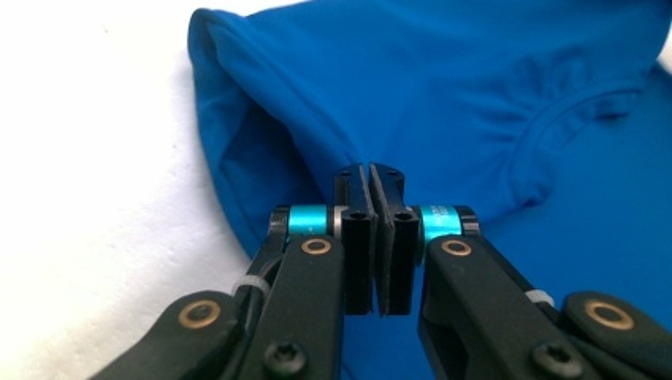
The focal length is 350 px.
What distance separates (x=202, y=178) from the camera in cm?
12.0

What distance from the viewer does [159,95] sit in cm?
13.5

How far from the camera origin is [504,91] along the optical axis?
0.632ft

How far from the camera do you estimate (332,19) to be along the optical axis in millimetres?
164

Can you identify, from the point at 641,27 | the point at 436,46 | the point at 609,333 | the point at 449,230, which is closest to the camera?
the point at 609,333

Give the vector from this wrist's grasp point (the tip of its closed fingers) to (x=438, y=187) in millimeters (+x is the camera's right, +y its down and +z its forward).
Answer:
(34, -9, 33)

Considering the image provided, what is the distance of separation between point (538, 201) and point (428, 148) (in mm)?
62

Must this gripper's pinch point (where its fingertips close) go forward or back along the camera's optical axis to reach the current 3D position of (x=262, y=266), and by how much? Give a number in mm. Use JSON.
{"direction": "back", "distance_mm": 40}

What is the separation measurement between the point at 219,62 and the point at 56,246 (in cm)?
8.0

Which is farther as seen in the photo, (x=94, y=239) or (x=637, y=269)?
(x=637, y=269)

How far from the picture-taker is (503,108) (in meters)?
0.186

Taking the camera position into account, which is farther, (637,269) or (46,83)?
(637,269)

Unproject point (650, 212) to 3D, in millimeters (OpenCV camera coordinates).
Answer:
(176, 13, 191)

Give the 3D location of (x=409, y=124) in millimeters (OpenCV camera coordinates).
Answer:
(34, -31, 161)

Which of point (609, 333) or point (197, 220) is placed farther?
point (197, 220)

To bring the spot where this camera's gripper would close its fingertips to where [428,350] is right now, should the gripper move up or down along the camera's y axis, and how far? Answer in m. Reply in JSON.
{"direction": "down", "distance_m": 0.029}

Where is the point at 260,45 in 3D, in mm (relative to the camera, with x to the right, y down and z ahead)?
(-28, -55, 129)

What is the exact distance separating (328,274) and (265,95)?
0.071 meters

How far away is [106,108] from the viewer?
0.126m

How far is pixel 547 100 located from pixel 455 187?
4.08 inches

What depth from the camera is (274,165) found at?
0.120 meters

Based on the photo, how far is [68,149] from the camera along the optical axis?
0.383 feet

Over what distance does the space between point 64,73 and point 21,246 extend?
0.214 feet

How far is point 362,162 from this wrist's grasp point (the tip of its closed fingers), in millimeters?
25

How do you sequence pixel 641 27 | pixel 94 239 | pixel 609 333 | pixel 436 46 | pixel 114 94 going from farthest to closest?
pixel 641 27 → pixel 436 46 → pixel 114 94 → pixel 94 239 → pixel 609 333

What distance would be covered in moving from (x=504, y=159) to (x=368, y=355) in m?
0.122

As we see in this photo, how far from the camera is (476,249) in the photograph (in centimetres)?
7.4
